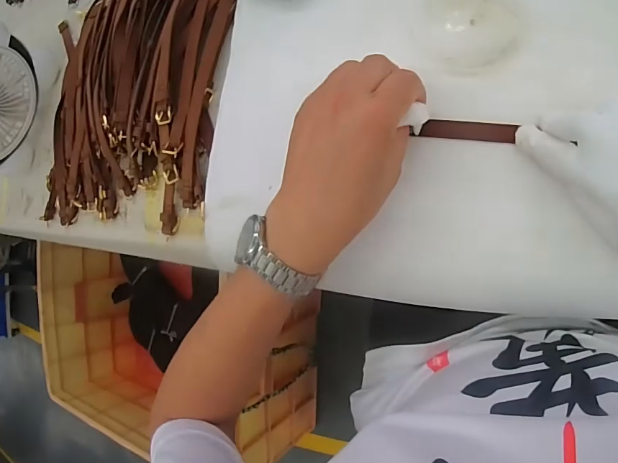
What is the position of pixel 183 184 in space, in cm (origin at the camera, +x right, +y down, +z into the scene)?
(-14.0, -5.1, 47.5)

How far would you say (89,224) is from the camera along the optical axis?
0.585 meters

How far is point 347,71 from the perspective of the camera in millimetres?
314

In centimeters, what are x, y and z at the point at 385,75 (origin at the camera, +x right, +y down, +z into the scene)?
(5.2, -11.4, 30.3)

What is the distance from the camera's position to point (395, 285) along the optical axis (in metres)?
0.387

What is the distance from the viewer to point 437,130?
342 mm

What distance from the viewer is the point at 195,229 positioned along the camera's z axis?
1.560 feet

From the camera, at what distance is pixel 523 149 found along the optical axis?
0.310m

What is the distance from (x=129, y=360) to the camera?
155.9 cm

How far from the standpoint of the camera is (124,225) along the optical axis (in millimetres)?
545

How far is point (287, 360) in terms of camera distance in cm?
108.3

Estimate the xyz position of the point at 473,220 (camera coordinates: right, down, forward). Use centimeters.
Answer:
(13.3, -1.0, 34.1)
